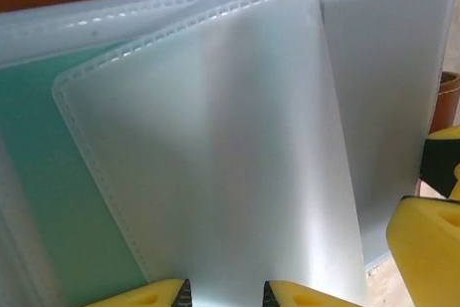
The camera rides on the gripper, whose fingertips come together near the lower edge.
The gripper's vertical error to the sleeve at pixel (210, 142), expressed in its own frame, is 1.6 in up.
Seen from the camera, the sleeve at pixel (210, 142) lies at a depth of 3.1 in.
